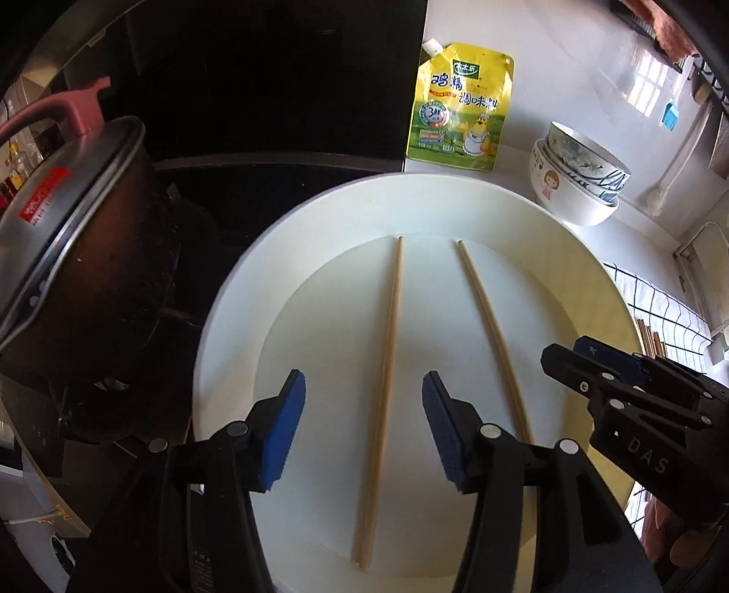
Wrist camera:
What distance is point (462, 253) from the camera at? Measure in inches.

8.6 inches

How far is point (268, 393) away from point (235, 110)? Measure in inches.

12.8 inches

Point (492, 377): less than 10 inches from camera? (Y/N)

Y

